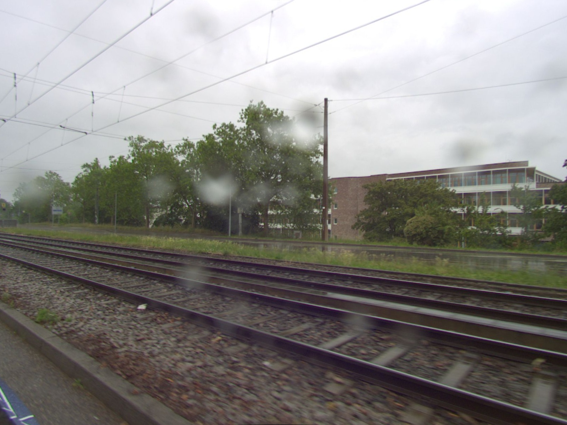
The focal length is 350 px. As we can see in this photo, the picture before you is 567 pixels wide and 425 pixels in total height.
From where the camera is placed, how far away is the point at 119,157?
60.8 meters

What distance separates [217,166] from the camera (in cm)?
3611

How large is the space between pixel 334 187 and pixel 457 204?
488 inches

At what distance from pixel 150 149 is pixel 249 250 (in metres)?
45.7

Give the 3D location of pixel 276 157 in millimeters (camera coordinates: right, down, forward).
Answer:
(-754, -6097, 40135)

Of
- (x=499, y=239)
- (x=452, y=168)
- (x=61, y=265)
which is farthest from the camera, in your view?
(x=452, y=168)

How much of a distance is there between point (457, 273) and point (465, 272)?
0.26 meters

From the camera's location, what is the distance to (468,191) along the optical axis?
74123 millimetres

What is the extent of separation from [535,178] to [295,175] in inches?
2361

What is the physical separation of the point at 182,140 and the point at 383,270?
3896 cm

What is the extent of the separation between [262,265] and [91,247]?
496 inches

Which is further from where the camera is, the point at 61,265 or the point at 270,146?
the point at 270,146

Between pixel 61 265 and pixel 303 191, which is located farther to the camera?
pixel 303 191

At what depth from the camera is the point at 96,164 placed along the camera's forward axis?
60.2m

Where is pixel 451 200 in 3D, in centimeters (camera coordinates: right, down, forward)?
(1586, -113, 3375)

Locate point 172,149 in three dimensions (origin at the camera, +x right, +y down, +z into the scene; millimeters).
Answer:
(-14277, -7847, 44989)

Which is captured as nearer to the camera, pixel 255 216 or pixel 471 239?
pixel 471 239

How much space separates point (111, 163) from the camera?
5271cm

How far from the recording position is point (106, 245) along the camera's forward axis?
1984cm

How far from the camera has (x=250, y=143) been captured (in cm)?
3694

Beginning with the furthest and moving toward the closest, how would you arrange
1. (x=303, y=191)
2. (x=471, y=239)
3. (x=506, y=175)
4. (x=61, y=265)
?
(x=506, y=175), (x=303, y=191), (x=471, y=239), (x=61, y=265)

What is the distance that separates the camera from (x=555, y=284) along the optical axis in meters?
7.36

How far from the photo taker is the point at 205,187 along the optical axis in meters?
36.5
